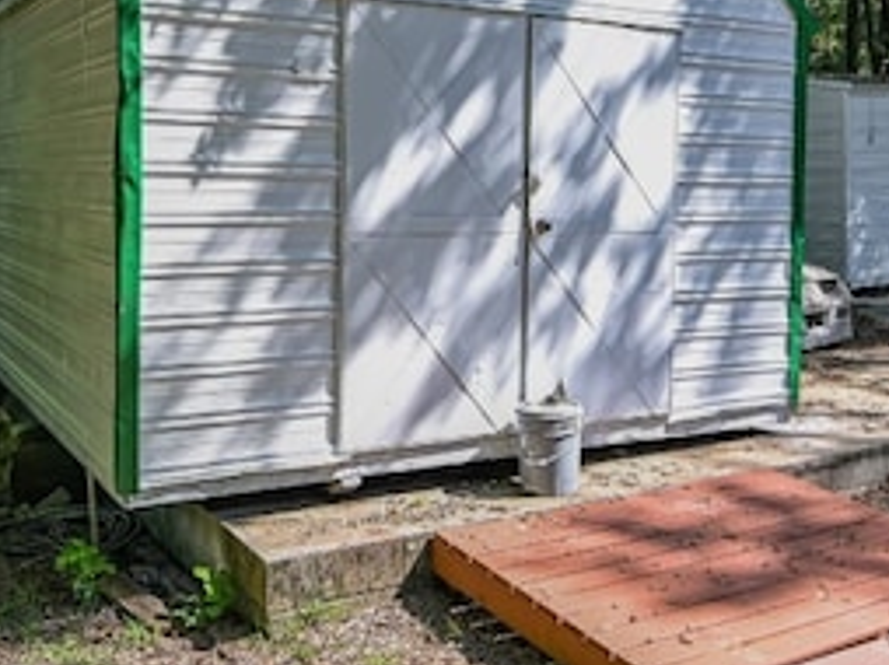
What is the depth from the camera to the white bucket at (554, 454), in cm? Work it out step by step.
Edges: (549, 400), (549, 497)
Real size across the view ~ 40.7 cm
Apparent size = 497 - 400 = 97 px
Focal length ~ 1140 px
Distance = focal length * real size / apparent size = 1140 * 40.7 / 97 = 478.3 cm
